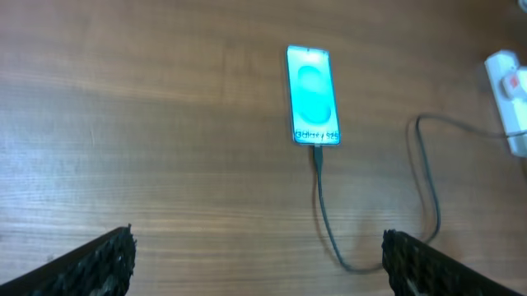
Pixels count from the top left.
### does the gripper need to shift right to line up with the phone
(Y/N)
Y

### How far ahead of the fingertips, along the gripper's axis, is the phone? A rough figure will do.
29 cm

